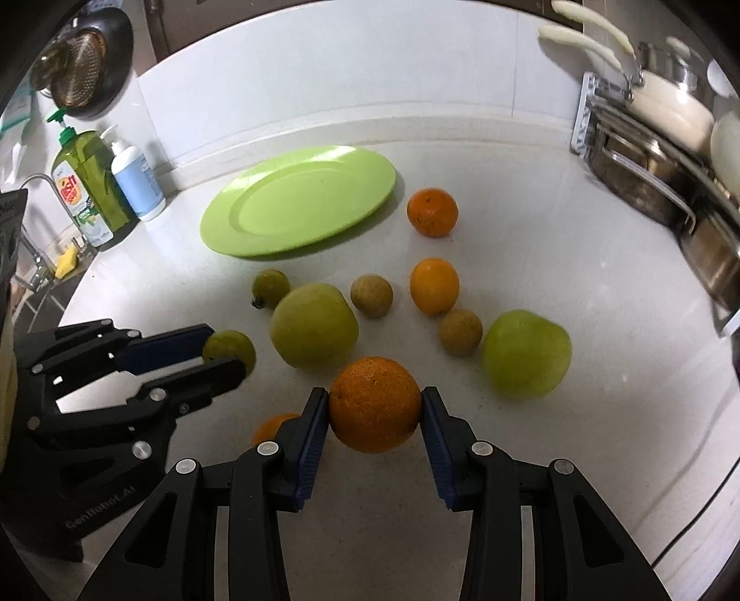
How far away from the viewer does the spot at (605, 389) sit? 5.6 inches
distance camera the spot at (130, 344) 3.9 inches
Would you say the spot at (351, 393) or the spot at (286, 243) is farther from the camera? the spot at (286, 243)
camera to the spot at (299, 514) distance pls 4.8 inches
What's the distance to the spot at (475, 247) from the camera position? 8.8 inches
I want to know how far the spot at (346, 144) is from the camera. 14.7 inches
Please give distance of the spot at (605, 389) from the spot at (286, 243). 10.4 inches
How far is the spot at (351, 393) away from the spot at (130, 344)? 4.3 inches
